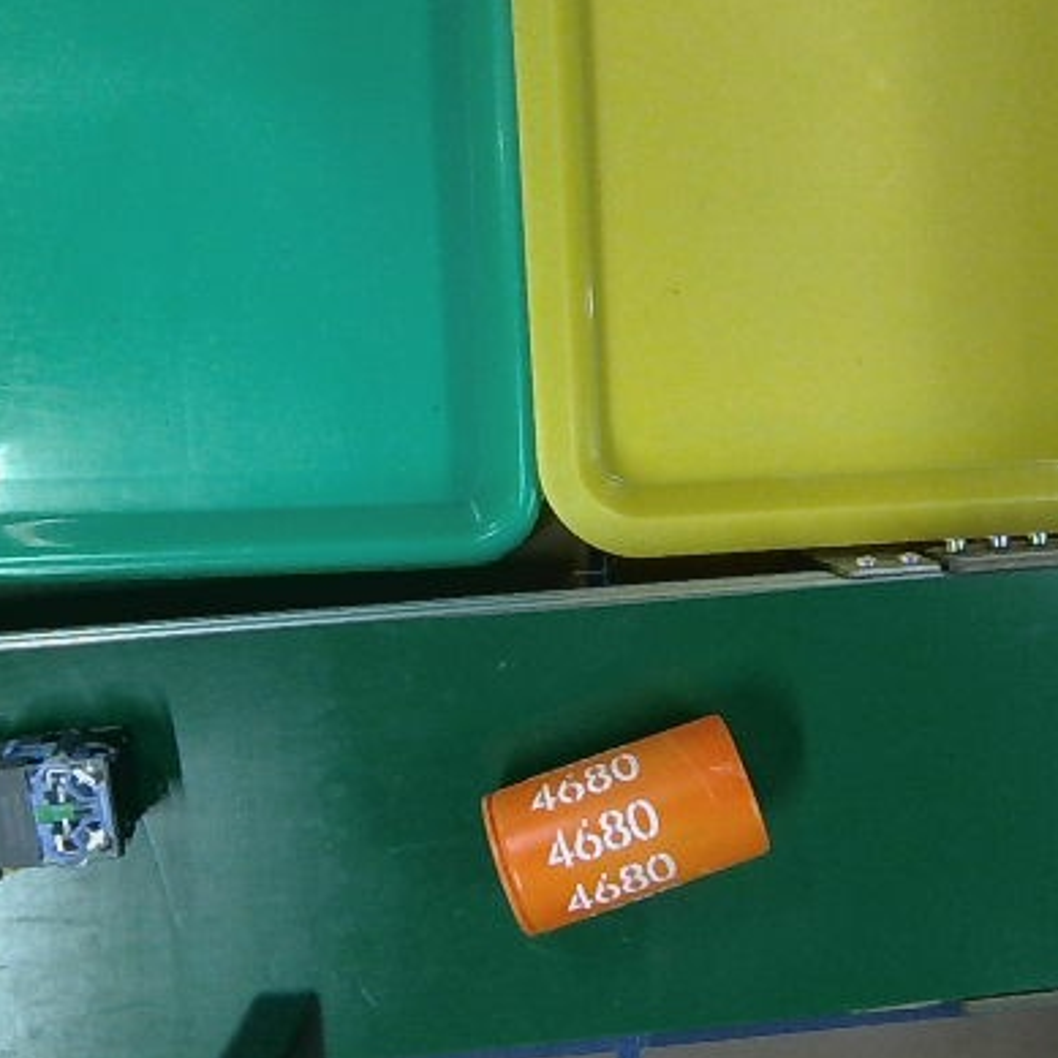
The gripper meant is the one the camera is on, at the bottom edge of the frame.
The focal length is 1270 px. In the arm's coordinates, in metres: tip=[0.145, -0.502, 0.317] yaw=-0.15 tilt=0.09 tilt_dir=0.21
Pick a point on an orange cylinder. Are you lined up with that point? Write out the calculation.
Orange cylinder: pixel (640, 817)
Going straight down, the gripper lands at: (579, 678)
Offset right in the picture ≈ 0.016 m
Offset up in the picture ≈ -0.040 m
Picture right, in the arm's axes = (cos(yaw), sin(yaw)) = (cos(-0.15), sin(-0.15)) = (0.989, -0.149)
Picture up, in the arm's axes = (-sin(yaw), cos(yaw)) = (0.149, 0.989)
Move = offset right · picture right + offset up · picture up = 0.016 · (0.989, -0.149) + (-0.040) · (0.149, 0.989) = (0.010, -0.042) m
New position = tip + move = (0.145, -0.502) + (0.010, -0.042) = (0.155, -0.544) m
Length of the move = √(0.010² + (-0.042)²) = 0.043 m
Lined up (within 0.02 m)? 0.043 ≥ 0.02, so no
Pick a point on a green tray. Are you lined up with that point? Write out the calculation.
Green tray: pixel (145, 218)
Going straight down, the gripper lands at: (579, 678)
Offset right in the picture ≈ -0.144 m
Offset up in the picture ≈ 0.157 m
Picture right, in the arm's axes = (cos(yaw), sin(yaw)) = (cos(-0.15), sin(-0.15)) = (0.989, -0.149)
Picture up, in the arm's axes = (-sin(yaw), cos(yaw)) = (0.149, 0.989)
Move = offset right · picture right + offset up · picture up = -0.144 · (0.989, -0.149) + 0.157 · (0.149, 0.989) = (-0.119, 0.177) m
New position = tip + move = (0.145, -0.502) + (-0.119, 0.177) = (0.026, -0.325) m
Length of the move = √((-0.119)² + 0.177²) = 0.213 m
Lined up (within 0.02 m)? 0.213 ≥ 0.02, so no
